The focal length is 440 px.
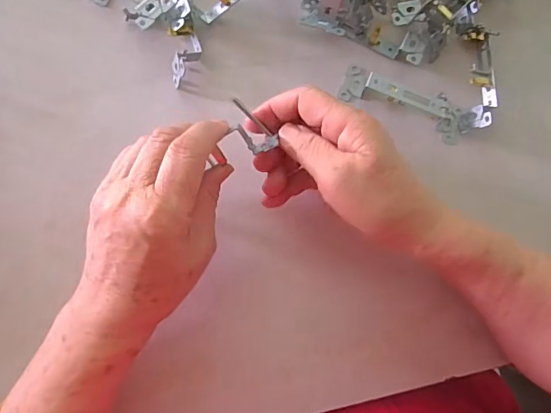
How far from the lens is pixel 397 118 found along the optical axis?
355 millimetres

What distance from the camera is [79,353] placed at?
283mm

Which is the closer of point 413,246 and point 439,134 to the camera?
point 413,246

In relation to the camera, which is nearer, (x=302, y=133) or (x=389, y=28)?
(x=302, y=133)

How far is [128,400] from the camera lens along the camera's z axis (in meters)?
0.339

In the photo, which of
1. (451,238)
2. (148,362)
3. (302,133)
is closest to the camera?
(451,238)

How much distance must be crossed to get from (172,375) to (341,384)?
128mm

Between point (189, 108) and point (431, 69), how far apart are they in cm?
20.6

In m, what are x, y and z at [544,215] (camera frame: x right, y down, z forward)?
(0.221, 0.007, 0.341)

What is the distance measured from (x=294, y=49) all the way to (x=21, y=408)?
0.315 meters

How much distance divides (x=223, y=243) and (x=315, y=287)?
79 mm

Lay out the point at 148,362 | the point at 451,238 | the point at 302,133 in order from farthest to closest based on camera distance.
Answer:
the point at 148,362 → the point at 302,133 → the point at 451,238

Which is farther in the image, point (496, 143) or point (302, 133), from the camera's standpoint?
point (496, 143)

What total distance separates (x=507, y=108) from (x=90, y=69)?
0.347 metres

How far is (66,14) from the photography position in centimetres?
37.5

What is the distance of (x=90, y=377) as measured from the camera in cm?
28.4

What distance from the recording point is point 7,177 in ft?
1.185

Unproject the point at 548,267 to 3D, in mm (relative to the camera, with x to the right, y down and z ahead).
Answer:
(182, 40, 278)

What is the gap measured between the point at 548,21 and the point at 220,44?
28.8 cm

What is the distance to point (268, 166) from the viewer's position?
1.075 ft

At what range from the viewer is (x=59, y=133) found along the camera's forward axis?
1.192 ft

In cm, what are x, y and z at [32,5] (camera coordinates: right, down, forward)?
(-19.7, -16.6, 37.6)

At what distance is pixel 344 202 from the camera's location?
0.896ft
